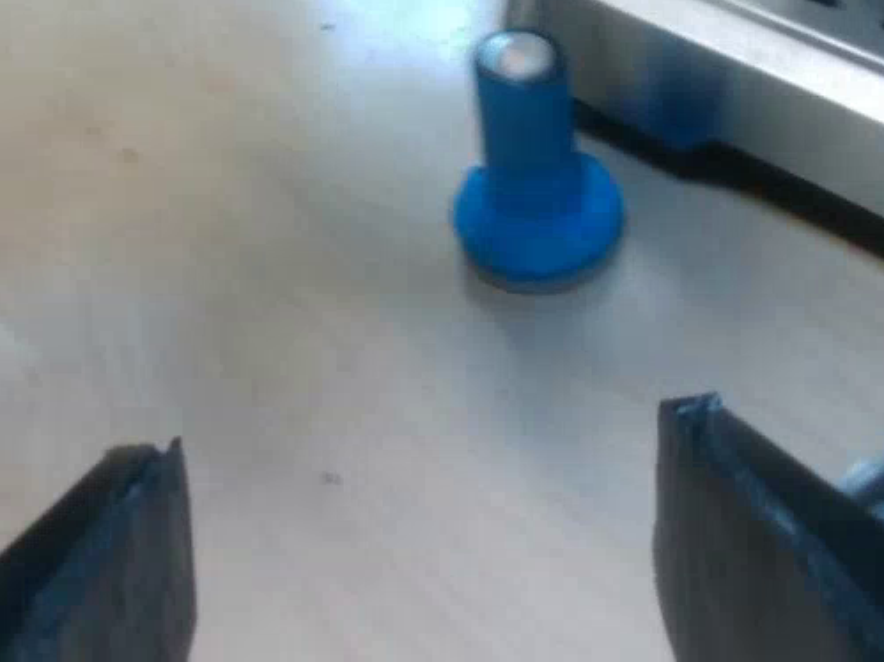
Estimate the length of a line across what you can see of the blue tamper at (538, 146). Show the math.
Actual size ≈ 7.1 cm
Endpoints: (538, 34), (538, 284)
Size in the image = 284 − 34 = 250 px
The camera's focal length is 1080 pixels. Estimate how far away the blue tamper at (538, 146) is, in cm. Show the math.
Depth = focal length × actual size ÷ size in the image = 1080 × 7.1 ÷ 250 = 30.7 cm
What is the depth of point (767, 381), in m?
0.288
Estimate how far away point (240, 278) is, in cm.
34.0
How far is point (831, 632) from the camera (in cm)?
7.8
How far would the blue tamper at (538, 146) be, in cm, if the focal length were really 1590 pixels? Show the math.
Depth = focal length × actual size ÷ size in the image = 1590 × 7.1 ÷ 250 = 45.2 cm
